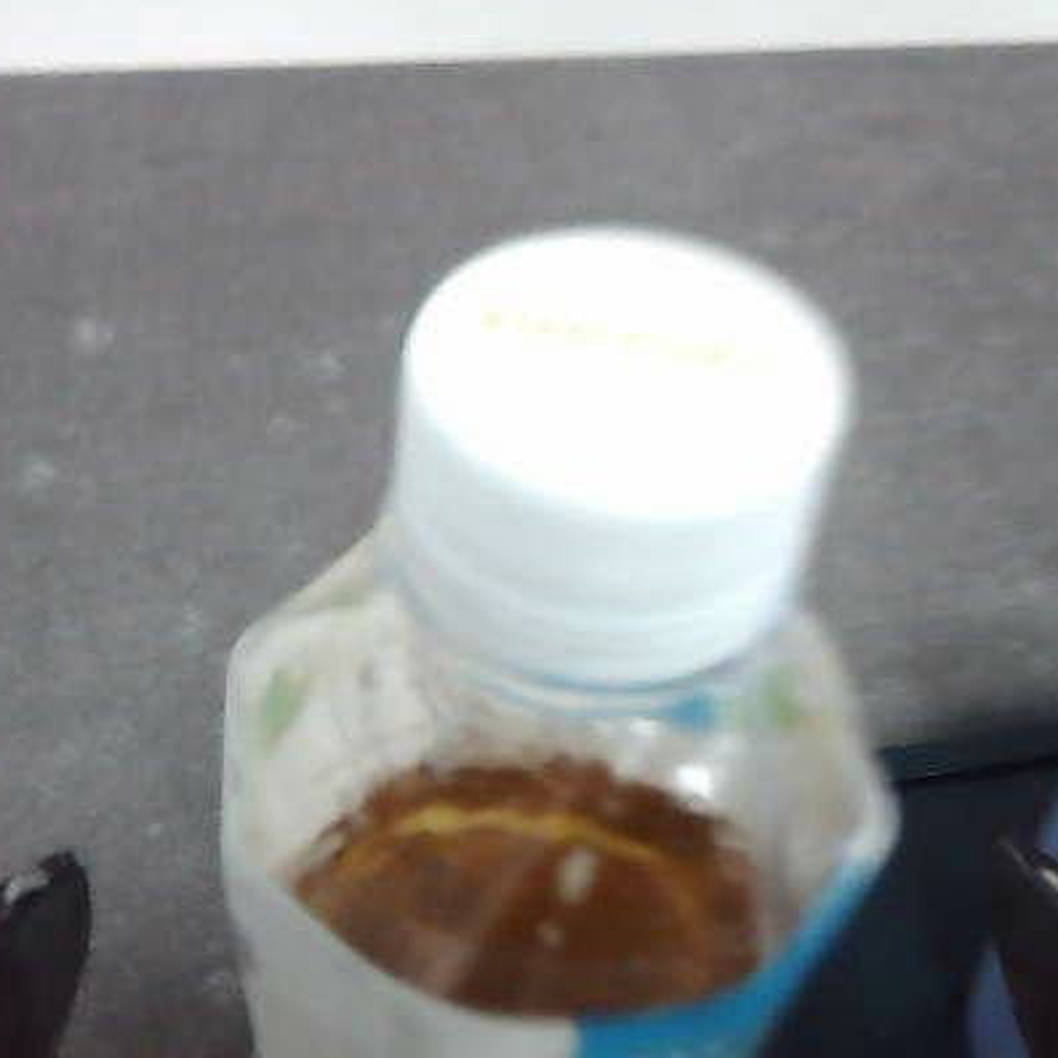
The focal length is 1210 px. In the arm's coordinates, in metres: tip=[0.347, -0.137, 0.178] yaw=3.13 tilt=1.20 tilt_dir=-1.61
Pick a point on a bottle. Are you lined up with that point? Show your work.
Bottle: at (550, 832)
Spot straight below the gripper: (552, 880)
Error right in the picture ~ 0.000 m
Error up in the picture ~ 0.003 m
Picture right, in the arm's axes = (cos(yaw), sin(yaw)) = (cos(3.13), sin(3.13)) = (-1.000, 0.012)
Picture up, in the arm's axes = (-sin(yaw), cos(yaw)) = (-0.012, -1.000)
Move = error right * picture right + error up * picture up = 0.000 * (-1.000, 0.012) + 0.003 * (-0.012, -1.000) = (0.000, -0.003) m
Goal = tip + move = (0.347, -0.137) + (0.000, -0.003) = (0.347, -0.140) m
Distance to move = sqrt(0.000**2 + (-0.003)**2) = 0.003 m
Lined up (within 0.02 m)? 0.003 < 0.02, so yes
